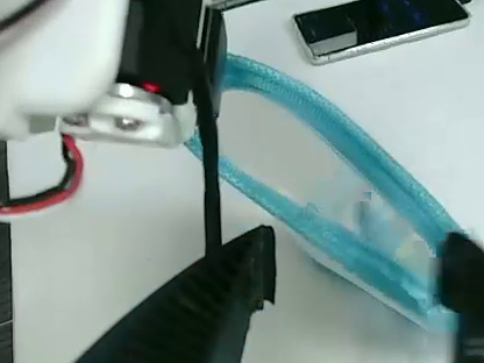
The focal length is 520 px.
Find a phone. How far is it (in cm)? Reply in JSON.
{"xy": [378, 15], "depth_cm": 54.7}
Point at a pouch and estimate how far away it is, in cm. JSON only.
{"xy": [320, 177], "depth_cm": 38.4}
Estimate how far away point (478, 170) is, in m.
0.399
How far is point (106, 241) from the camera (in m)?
0.364
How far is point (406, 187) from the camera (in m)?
0.184
